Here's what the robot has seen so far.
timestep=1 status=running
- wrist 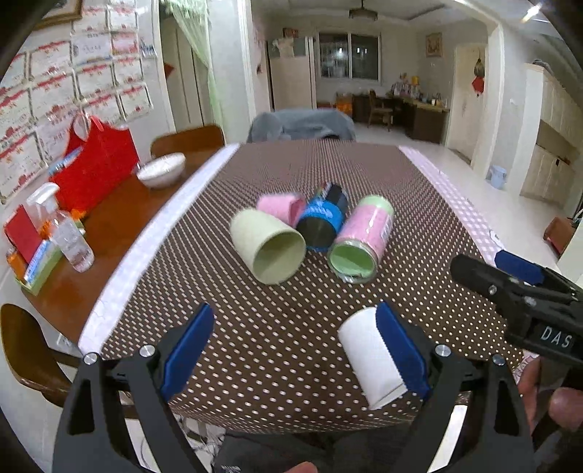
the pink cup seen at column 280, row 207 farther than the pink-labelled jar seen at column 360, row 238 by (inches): 3.3
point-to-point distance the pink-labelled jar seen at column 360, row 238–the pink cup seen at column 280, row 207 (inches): 5.5
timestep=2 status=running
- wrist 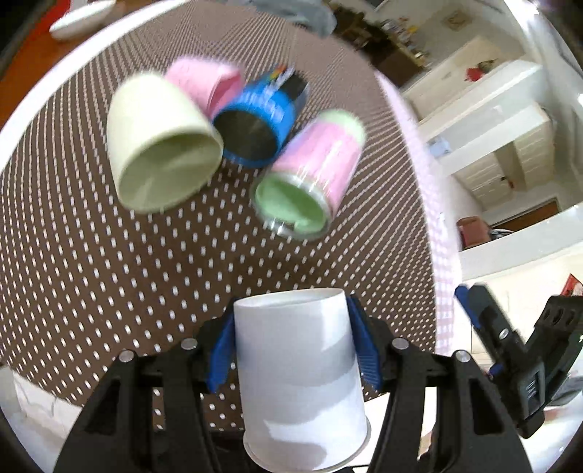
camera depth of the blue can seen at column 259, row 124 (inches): 5.4
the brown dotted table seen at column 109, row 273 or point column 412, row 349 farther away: brown dotted table seen at column 109, row 273
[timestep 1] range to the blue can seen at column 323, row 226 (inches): 12.3
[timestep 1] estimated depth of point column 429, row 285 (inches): 10.9
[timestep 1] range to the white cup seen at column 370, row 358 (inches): 6.6
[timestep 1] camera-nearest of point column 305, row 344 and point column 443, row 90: point column 305, row 344
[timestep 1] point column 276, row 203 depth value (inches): 13.9
